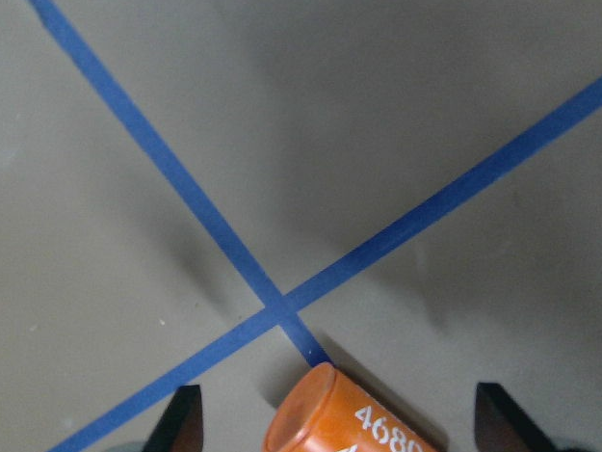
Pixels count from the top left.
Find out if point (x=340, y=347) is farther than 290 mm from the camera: No.
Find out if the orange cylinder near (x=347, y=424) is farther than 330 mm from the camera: No.
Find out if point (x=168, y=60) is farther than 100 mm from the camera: Yes.
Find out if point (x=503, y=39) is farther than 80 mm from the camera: Yes.
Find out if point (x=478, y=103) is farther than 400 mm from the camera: No.
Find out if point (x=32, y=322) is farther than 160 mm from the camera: Yes.
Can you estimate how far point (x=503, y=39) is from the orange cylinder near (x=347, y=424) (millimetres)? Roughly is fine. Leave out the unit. 160
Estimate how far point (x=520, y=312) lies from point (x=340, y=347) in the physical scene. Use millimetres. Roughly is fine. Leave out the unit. 79
